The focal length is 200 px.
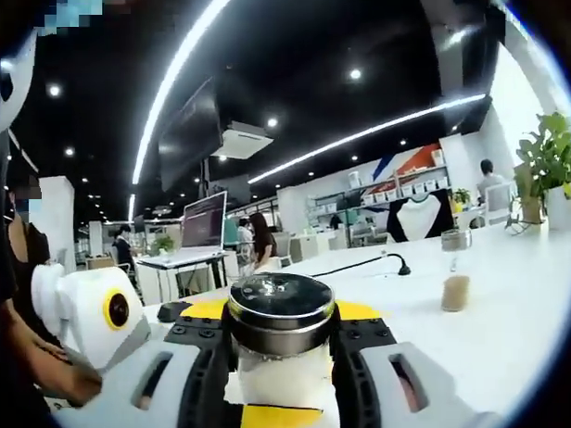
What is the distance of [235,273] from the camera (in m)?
2.148

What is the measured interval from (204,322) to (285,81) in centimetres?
301.7

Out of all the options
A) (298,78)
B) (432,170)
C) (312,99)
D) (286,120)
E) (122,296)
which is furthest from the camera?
(432,170)

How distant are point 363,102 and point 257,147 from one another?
2.163m

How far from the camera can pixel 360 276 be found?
53.5 centimetres

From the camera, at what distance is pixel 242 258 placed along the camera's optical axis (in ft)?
8.818

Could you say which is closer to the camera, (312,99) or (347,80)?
(347,80)

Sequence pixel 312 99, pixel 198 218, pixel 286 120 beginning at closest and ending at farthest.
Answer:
pixel 198 218, pixel 312 99, pixel 286 120

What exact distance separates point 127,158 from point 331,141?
15.006ft

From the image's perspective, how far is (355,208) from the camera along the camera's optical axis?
3.752 m

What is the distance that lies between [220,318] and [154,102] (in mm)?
2523

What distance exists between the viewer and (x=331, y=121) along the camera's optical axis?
3540 mm

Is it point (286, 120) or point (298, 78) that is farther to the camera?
point (286, 120)

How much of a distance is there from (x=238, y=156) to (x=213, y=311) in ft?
12.735

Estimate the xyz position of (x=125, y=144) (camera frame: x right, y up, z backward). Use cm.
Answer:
(-296.8, 129.5, -259.4)

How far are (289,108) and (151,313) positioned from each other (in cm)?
339.6

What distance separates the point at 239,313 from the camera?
0.274 feet

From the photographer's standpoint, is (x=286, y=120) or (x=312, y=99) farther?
(x=286, y=120)

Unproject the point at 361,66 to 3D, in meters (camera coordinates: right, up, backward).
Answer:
(1.103, 2.098, -2.053)

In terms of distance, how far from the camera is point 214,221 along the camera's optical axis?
765 millimetres

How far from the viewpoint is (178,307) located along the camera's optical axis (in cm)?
37.9

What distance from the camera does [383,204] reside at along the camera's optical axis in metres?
4.686

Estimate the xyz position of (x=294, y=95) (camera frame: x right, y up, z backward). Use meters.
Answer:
(0.149, 1.863, -2.702)
